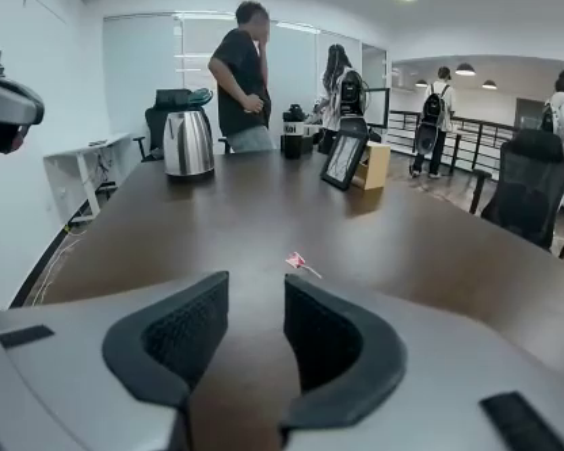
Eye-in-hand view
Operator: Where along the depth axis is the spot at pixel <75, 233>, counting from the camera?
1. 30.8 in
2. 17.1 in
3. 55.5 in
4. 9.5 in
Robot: 3
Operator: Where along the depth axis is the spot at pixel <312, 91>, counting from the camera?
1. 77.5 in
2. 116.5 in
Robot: 2
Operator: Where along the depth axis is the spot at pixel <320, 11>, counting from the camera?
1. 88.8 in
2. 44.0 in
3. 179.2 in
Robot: 1
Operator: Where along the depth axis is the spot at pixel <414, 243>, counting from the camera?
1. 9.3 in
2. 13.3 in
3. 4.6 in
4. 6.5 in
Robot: 2
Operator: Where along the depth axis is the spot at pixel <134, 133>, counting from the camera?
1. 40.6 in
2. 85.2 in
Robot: 2
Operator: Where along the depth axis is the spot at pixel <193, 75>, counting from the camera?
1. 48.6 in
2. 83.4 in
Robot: 2
